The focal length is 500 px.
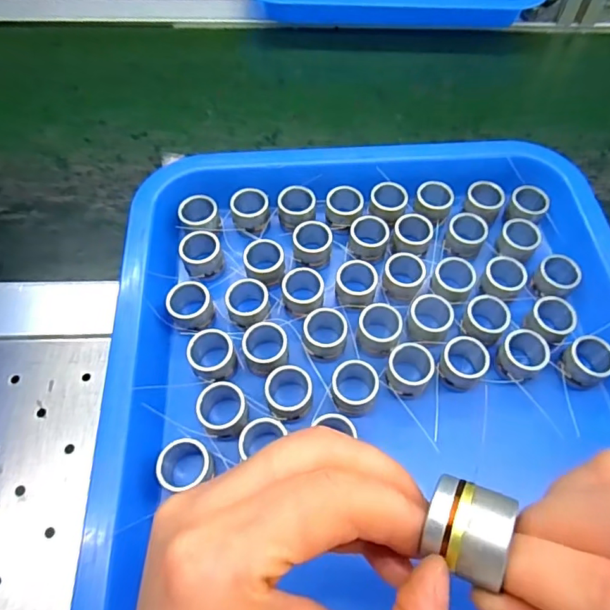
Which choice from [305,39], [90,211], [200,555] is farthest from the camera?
[305,39]

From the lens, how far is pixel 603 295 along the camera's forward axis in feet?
0.972

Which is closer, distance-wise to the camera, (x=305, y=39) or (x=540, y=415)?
(x=540, y=415)

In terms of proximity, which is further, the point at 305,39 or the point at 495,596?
the point at 305,39

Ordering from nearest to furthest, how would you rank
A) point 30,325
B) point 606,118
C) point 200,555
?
point 200,555 → point 30,325 → point 606,118

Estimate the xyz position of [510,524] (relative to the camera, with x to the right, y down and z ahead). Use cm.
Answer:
(5.6, 6.0, 14.0)

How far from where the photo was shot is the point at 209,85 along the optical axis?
1.437ft

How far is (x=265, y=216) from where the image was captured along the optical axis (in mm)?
335

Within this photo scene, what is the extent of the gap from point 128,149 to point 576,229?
338mm

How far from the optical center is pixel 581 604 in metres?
0.125

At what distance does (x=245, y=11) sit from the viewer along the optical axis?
0.475 meters

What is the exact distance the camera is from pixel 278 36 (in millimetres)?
479

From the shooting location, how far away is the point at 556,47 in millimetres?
485

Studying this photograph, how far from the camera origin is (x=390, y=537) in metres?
0.145

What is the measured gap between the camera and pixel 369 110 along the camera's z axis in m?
0.425

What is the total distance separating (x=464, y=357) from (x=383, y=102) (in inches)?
9.82

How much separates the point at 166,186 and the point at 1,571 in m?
0.219

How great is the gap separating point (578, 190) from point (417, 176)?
0.348 ft

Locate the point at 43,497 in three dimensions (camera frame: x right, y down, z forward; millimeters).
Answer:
(-132, 97, 274)

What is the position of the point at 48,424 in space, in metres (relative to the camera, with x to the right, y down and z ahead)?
(-0.139, 0.064, 0.290)

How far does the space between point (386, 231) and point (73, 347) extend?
203 mm

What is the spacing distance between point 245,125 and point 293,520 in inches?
13.80

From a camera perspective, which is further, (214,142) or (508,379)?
(214,142)
